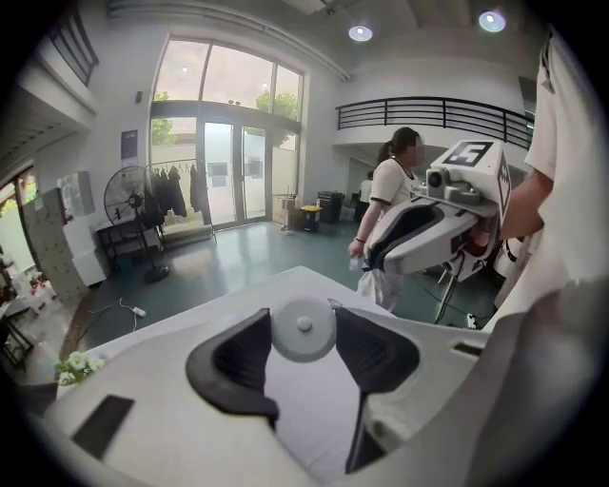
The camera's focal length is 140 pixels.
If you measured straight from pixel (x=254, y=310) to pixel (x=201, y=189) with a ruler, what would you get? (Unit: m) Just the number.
2.75
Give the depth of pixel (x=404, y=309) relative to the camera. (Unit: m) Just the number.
1.34
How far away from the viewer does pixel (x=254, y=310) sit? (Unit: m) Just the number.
0.46
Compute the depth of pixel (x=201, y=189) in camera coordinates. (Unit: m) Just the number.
2.25
